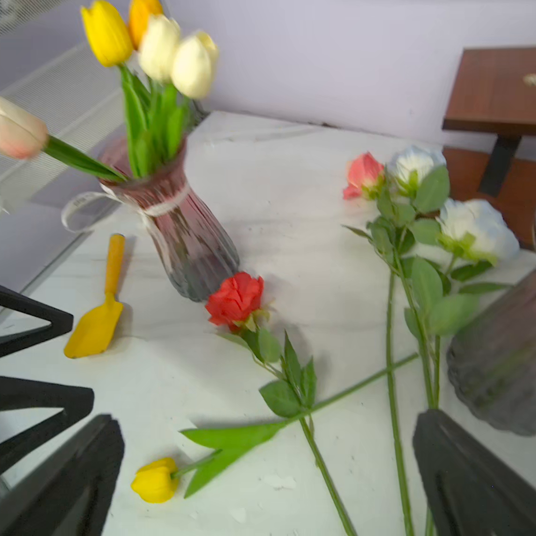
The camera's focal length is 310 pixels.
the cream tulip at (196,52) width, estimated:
3 centimetres
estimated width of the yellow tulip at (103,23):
3 centimetres
